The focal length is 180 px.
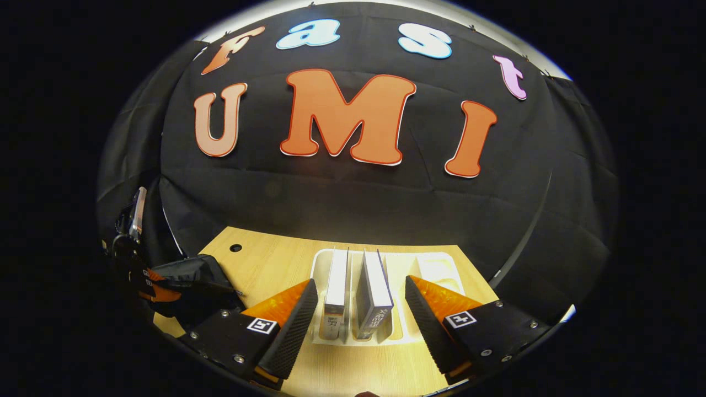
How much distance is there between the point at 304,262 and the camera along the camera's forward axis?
0.580 m

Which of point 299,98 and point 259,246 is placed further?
point 259,246

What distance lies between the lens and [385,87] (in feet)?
1.254

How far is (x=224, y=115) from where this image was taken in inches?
16.49

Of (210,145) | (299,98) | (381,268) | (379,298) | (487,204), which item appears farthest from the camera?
(487,204)

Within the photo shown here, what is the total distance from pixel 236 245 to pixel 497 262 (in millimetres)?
1460

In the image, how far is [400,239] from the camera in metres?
0.711

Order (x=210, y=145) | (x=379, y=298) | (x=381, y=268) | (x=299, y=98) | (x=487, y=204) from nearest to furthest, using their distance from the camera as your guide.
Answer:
(x=379, y=298), (x=381, y=268), (x=299, y=98), (x=210, y=145), (x=487, y=204)

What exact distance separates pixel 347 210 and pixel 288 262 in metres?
0.301

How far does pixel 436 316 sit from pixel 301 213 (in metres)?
0.619

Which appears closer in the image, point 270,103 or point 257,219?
point 270,103

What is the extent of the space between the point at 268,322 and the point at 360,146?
49.4 cm

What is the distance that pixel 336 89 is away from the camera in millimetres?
389

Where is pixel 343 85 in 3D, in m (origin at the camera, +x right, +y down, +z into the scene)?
(-0.027, -0.366, 0.385)

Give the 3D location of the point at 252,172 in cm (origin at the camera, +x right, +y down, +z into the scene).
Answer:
(-35.7, -12.3, 54.8)

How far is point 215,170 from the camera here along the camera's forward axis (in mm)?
543

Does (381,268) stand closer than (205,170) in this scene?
Yes

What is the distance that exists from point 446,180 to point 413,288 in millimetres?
531

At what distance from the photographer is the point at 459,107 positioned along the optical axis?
0.399 meters

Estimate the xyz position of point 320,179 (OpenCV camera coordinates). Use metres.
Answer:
(-0.104, -0.087, 0.559)

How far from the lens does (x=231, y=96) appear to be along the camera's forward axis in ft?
1.247

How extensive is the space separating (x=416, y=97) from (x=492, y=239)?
86.1 cm

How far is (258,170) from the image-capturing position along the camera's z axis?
0.542 m
